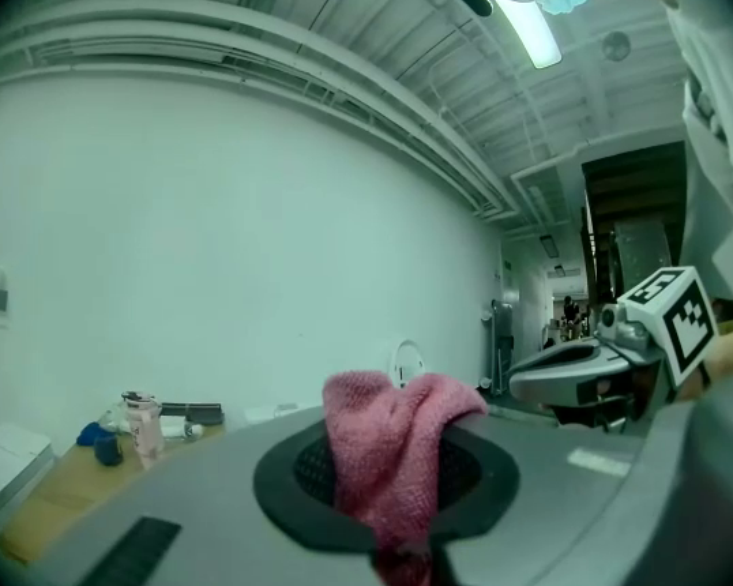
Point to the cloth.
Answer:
[391,447]

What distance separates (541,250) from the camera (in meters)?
3.650

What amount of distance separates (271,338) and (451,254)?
1827 mm

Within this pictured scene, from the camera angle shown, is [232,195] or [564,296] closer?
[232,195]

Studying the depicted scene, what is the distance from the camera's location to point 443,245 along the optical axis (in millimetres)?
1947

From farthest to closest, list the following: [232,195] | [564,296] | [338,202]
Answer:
1. [564,296]
2. [338,202]
3. [232,195]

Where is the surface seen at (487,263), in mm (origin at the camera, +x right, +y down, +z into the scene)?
(1633, -404, 2529)

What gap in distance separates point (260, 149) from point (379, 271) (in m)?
1.112

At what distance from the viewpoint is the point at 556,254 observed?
332.8 centimetres

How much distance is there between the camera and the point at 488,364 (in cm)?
231.8

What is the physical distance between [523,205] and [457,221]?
3.891 ft

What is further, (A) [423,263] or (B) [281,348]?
(A) [423,263]

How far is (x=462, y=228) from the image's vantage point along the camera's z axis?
2.229 meters

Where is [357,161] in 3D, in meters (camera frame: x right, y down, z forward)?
(-0.073, -1.018, 1.435)

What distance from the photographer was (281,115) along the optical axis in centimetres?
110.2

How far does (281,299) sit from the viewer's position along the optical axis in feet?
3.451

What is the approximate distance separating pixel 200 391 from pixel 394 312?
49.84 inches

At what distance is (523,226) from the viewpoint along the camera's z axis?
285.8 cm
